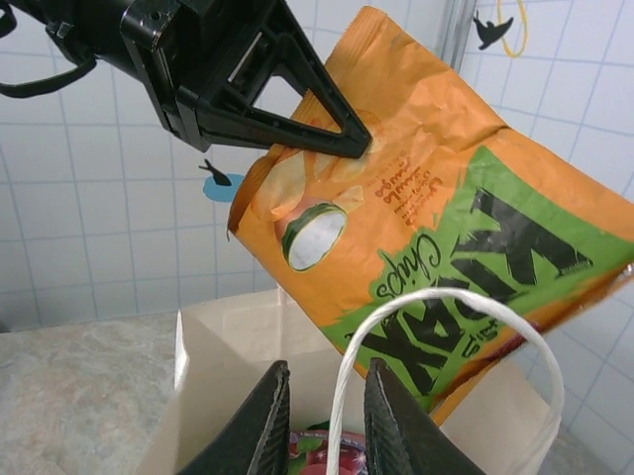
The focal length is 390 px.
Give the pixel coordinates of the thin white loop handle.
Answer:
(437, 292)

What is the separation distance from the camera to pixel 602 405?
19.29 inches

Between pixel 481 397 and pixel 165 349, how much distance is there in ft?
1.51

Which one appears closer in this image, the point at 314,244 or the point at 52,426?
the point at 314,244

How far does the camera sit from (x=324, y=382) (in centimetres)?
30.0

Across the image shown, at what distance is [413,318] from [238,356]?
129 millimetres

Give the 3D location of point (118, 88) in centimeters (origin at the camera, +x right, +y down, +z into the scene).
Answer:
(-27.7, -20.5, 52.5)

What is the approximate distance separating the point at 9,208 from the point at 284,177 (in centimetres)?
54.1

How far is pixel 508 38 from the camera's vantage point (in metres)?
0.58

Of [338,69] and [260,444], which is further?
[338,69]

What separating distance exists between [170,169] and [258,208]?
0.45 meters

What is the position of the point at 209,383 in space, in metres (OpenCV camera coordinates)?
(-0.072, 0.095, 0.251)

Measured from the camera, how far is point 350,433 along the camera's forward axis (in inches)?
12.33

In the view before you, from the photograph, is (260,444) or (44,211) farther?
(44,211)

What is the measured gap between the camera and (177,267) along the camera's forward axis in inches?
26.64

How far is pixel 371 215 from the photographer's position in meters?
0.19

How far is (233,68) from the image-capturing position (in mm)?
162

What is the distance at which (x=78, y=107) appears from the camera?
517 mm
